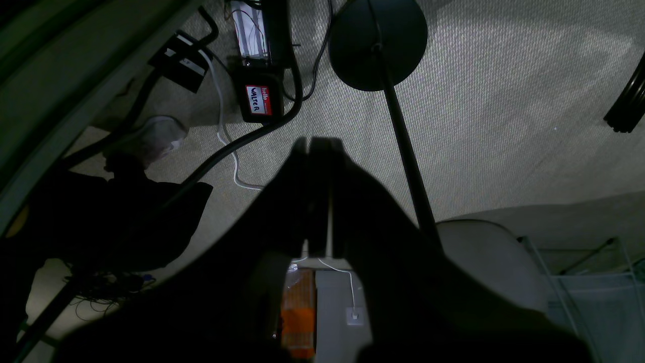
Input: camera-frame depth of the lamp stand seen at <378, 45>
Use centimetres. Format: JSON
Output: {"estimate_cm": 58.5}
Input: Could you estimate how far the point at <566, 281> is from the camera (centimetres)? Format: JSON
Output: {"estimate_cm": 147.6}
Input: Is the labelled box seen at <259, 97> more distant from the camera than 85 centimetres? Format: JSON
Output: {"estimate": false}
